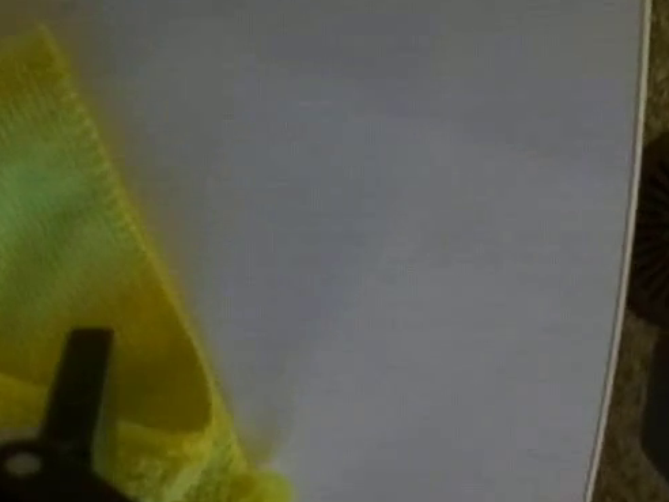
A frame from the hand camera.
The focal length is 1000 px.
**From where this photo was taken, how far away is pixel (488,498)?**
24.2 cm

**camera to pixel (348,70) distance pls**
20.5 cm

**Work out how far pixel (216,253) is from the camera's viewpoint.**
20.9 cm

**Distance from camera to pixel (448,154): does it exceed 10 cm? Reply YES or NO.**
YES

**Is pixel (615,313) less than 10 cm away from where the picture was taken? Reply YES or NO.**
NO

